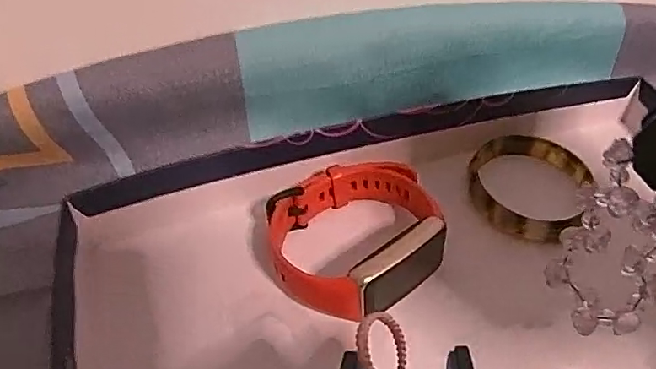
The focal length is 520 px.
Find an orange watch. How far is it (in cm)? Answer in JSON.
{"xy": [391, 272], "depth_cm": 17.2}
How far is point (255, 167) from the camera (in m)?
0.204
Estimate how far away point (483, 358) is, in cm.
17.6
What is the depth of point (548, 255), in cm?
20.7
